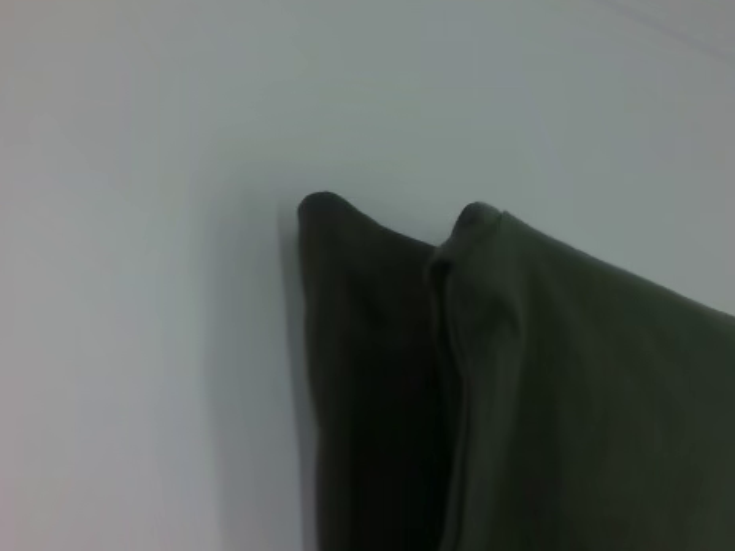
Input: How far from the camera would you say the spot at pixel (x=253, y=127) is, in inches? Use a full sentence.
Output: The distance from the camera to the spot at pixel (x=253, y=127) is 10.8 inches.
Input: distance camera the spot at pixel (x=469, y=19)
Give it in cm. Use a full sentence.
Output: The camera is separated from the spot at pixel (x=469, y=19) by 36.1 centimetres.
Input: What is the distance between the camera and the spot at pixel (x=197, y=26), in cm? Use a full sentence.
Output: Along the camera's viewing axis, the spot at pixel (x=197, y=26) is 28.4 centimetres out.
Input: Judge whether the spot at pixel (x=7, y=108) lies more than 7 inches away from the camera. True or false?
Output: true
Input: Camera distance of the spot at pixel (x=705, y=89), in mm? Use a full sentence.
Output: The spot at pixel (x=705, y=89) sits 428 millimetres from the camera.
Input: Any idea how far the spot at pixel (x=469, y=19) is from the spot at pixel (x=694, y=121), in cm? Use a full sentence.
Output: The 3D distance between the spot at pixel (x=469, y=19) and the spot at pixel (x=694, y=121) comes to 11.1 centimetres.
